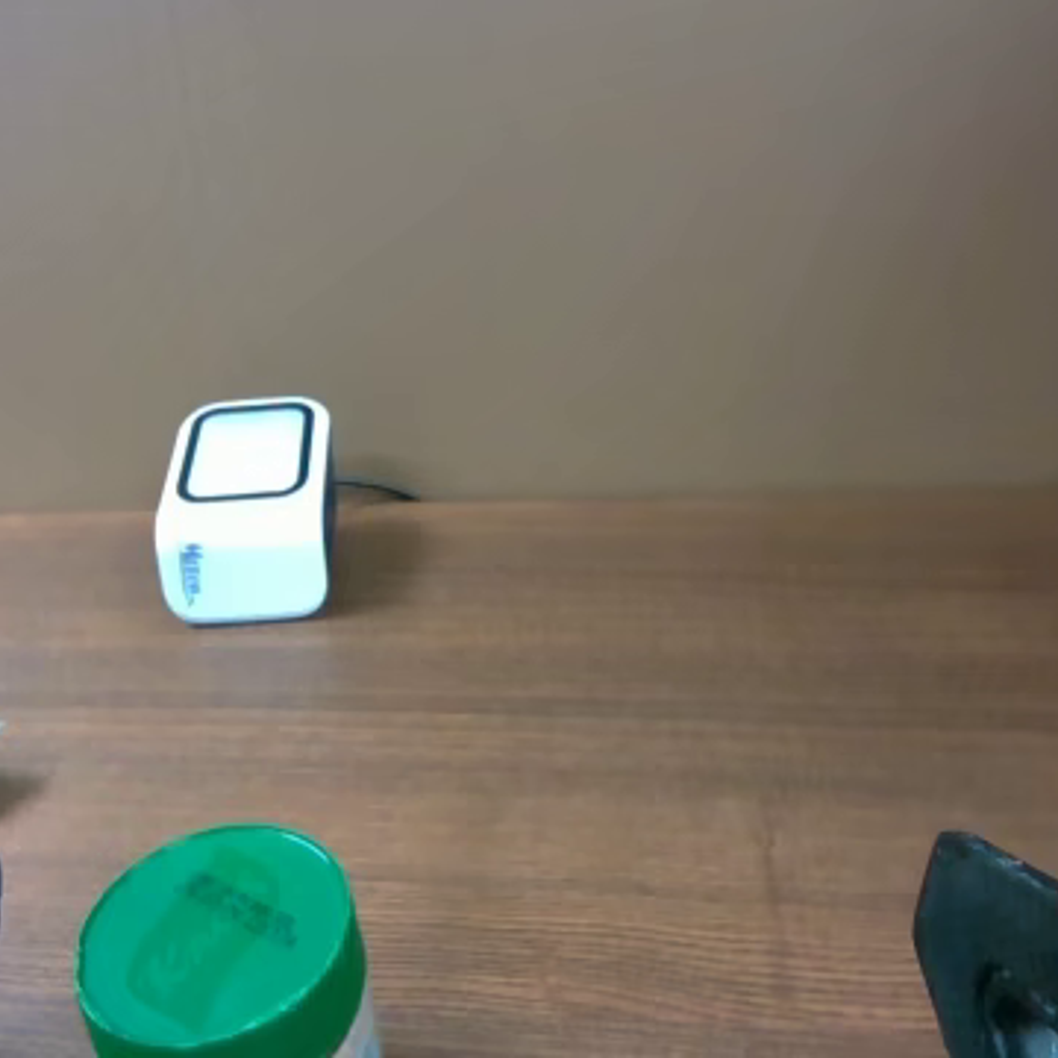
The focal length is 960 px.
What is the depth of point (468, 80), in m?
0.527
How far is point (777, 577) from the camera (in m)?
0.520
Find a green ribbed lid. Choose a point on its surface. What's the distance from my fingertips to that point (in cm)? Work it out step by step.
Where the fingertips would meet: pixel (455, 877), depth ≈ 9.5 cm
Green ribbed lid: pixel (221, 968), depth ≈ 21.3 cm
Forward = object depth - fingertip depth = 21.3 - 9.5 = 11.8 cm
Right of the fingertips ≈ -5.3 cm
Down from the fingertips ≈ 6.4 cm
Straight-line distance = √(forward² + right² + down²) = √(11.8² + (-5.3)² + 6.4²) = 14.4 cm
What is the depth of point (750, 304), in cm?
56.9
